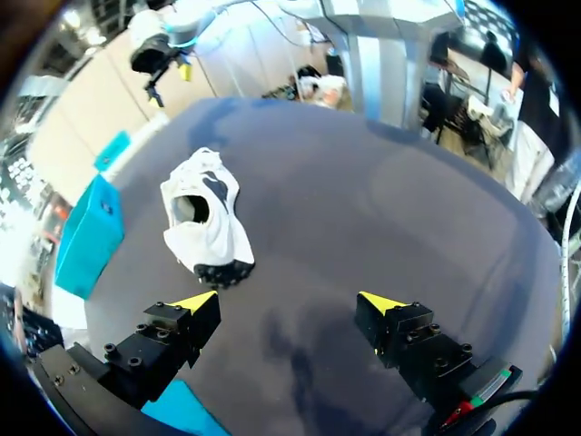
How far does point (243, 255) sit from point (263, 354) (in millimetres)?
134

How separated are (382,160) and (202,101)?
1006 millimetres

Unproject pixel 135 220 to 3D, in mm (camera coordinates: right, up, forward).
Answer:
(-425, 6, 408)

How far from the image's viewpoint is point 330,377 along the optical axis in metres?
0.162

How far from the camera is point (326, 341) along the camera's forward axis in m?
0.188

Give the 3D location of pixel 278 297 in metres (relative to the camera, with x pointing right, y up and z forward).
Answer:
(-0.014, -0.096, 0.231)

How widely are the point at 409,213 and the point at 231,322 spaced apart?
298 mm

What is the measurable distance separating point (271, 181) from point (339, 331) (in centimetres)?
26.9

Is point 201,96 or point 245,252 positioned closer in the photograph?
point 245,252

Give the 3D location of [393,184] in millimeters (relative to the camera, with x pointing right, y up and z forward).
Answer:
(173, 62, 280)

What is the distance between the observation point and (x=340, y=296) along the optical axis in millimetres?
214

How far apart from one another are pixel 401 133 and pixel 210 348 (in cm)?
53.9

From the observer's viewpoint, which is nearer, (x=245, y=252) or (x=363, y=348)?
(x=363, y=348)

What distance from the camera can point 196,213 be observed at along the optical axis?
287 millimetres

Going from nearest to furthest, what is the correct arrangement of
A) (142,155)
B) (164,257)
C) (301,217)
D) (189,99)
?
1. (301,217)
2. (164,257)
3. (142,155)
4. (189,99)

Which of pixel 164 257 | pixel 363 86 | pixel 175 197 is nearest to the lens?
pixel 175 197

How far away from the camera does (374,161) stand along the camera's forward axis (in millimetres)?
317

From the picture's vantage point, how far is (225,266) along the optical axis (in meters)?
0.219

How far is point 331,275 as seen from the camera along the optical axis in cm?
23.1

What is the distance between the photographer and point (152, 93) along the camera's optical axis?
276 mm

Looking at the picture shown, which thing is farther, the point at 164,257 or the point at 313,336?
the point at 164,257

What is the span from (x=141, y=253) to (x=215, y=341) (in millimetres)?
278

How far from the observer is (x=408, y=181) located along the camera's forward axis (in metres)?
0.278
